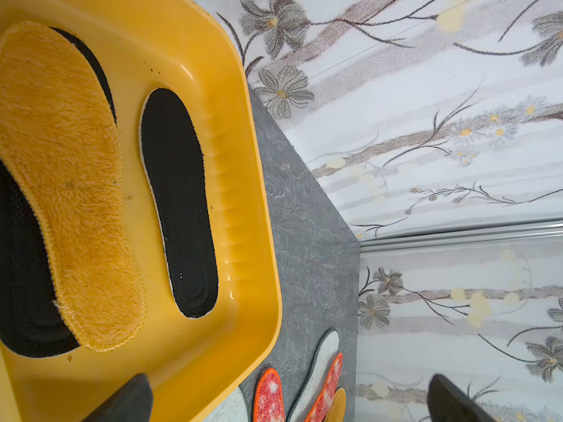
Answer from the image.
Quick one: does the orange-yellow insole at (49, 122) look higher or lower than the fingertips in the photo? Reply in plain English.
The orange-yellow insole at (49, 122) is higher in the photo.
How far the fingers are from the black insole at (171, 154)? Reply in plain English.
Distance from the fingertips to the black insole at (171, 154): 268mm.
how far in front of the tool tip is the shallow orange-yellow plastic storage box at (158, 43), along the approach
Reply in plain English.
In the pointing direction, the distance still to close between the jaws and the shallow orange-yellow plastic storage box is 272mm.
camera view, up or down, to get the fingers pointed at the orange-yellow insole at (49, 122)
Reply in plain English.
To point right at the orange-yellow insole at (49, 122), the image-frame shift for the gripper is up.
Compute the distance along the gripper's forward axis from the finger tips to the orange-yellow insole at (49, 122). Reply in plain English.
In the pointing direction, the distance still to close between the jaws and the orange-yellow insole at (49, 122) is 142mm.
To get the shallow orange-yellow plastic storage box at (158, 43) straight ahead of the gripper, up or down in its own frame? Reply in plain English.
In the gripper frame, the vertical direction toward the shallow orange-yellow plastic storage box at (158, 43) is up.
